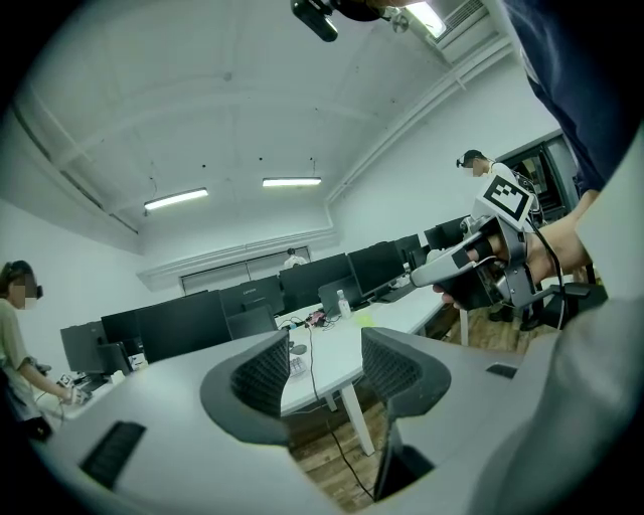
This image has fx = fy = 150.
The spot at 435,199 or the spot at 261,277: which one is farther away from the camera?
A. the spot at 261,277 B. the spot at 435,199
A

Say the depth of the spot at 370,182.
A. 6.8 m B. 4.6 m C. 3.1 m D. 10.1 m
C

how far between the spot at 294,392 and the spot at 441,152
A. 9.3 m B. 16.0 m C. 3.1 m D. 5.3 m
C

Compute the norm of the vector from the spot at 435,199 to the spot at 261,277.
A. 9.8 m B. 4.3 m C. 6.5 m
B

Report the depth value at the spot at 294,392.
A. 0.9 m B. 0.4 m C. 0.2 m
B

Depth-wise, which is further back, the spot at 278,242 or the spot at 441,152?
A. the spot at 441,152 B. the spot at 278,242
B

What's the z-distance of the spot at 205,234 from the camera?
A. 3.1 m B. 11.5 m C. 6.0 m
A

